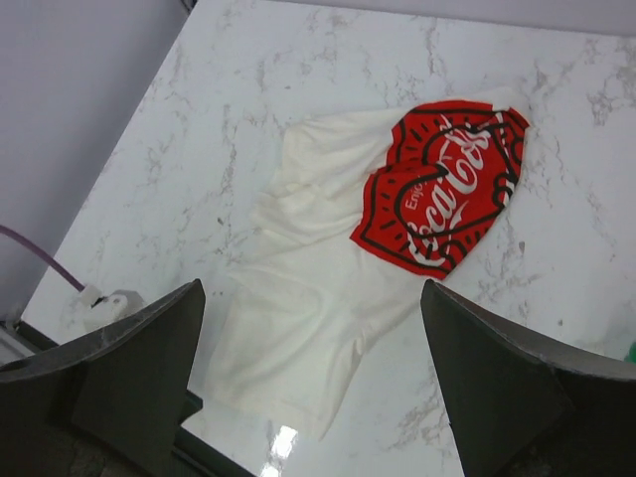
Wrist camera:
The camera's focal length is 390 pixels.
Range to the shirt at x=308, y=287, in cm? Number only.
53
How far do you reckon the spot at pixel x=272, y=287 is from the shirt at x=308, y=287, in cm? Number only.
5
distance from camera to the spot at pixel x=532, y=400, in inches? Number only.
3
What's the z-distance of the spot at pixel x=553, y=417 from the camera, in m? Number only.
0.07
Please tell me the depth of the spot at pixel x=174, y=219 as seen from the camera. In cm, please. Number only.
63
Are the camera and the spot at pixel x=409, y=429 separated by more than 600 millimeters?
No.
